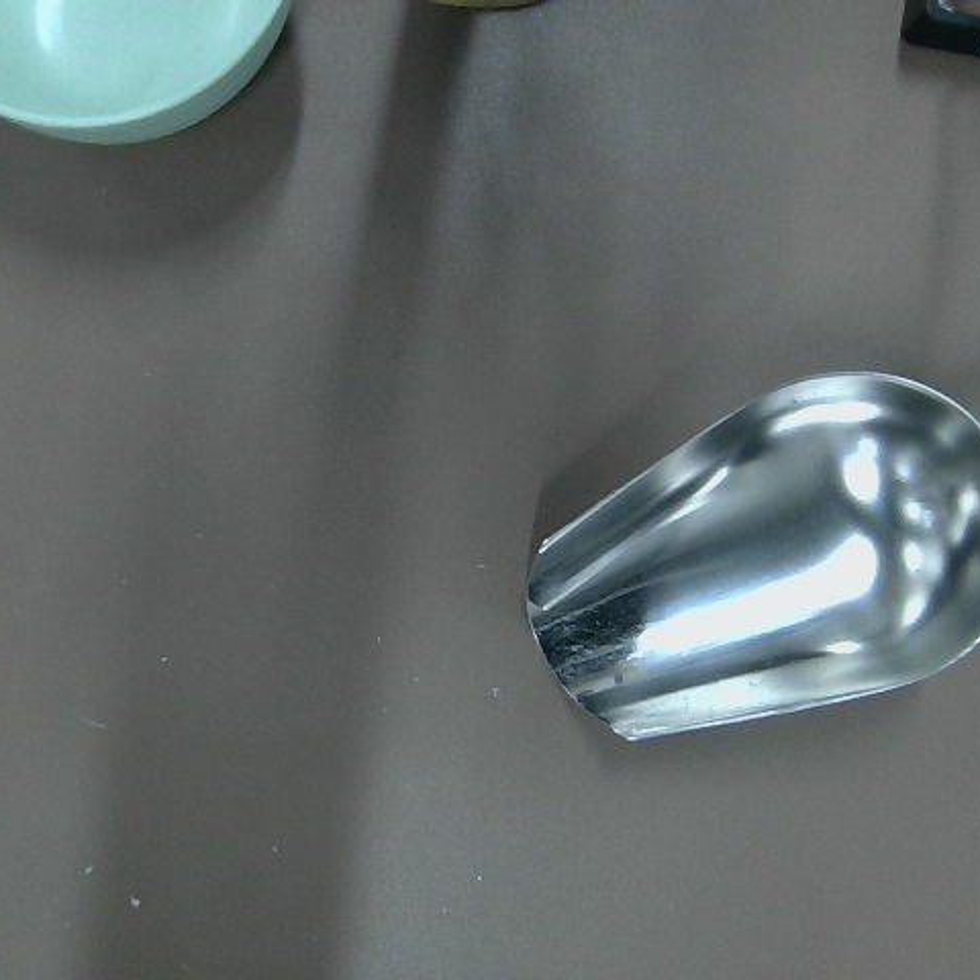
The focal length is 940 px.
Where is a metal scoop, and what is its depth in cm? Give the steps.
Pixel: (780, 552)
Opposite edges: (766, 394), (831, 702)
Span in the image = sqrt((831 - 766)^2 + (702 - 394)^2) = 315 px
Physical span: about 9.9 cm
Depth = focal length * physical span / span in the image = 940 * 9.9 / 315 = 29.5 cm
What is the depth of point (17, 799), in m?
0.33
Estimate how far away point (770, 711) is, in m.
0.30
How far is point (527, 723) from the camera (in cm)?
32.1
